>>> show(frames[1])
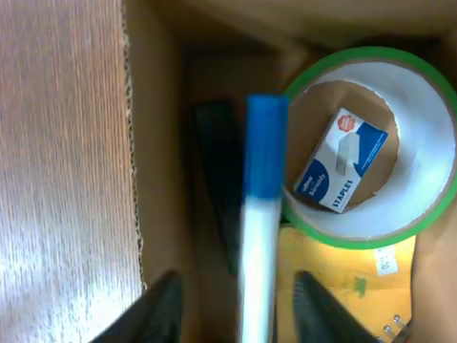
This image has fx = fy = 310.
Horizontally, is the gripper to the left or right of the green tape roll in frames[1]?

left

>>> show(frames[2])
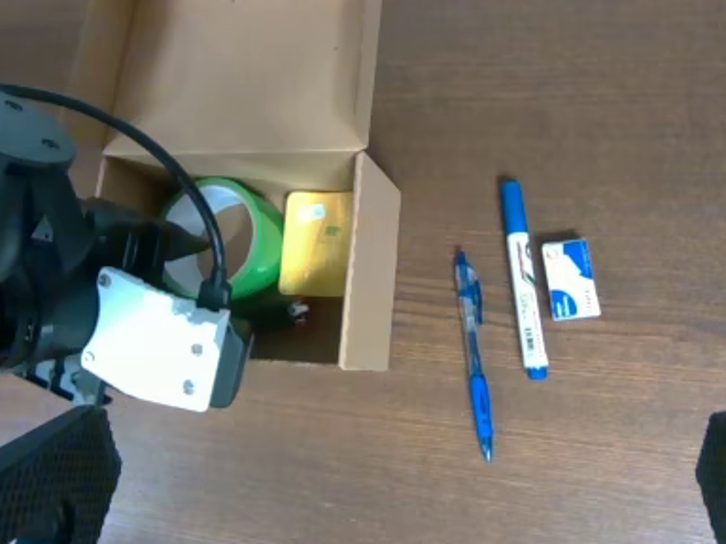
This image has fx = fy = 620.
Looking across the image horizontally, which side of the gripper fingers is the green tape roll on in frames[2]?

left

